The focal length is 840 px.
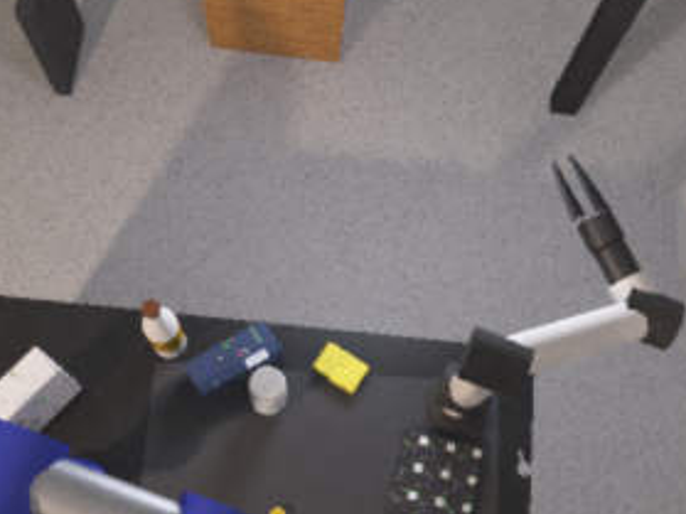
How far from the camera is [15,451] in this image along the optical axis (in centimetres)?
87.2

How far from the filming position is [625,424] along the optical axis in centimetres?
257.8

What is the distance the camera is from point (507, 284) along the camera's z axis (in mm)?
2724

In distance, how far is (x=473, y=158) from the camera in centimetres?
287.8

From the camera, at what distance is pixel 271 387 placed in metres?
1.486

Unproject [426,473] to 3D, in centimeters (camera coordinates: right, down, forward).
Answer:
(15.9, 40.9, 156.0)

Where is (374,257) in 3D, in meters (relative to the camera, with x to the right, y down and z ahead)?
(0.105, 0.000, 2.734)

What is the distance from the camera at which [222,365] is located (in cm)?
156.7

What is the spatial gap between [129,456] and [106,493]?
0.694m

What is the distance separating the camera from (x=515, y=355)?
1.241 metres

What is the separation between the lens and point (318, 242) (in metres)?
2.742

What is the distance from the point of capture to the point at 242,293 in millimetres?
2667

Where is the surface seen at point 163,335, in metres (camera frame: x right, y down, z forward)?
(-0.317, 0.140, 1.502)
